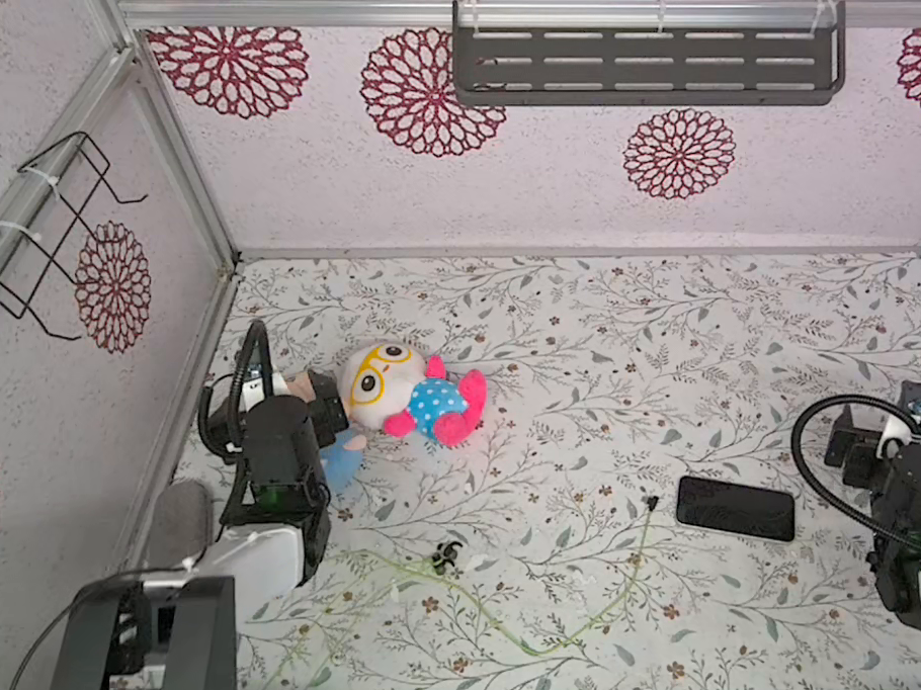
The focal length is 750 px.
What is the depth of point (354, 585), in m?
0.888
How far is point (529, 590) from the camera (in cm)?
88.9
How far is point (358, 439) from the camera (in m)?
0.952
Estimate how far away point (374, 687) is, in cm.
81.9
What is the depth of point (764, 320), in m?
1.152
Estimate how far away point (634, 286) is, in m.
1.199
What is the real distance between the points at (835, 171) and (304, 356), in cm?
85.3
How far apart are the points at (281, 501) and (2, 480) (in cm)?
31.5
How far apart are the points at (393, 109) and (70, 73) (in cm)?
39.1
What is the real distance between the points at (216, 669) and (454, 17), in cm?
74.8
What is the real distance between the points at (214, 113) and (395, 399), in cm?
49.0
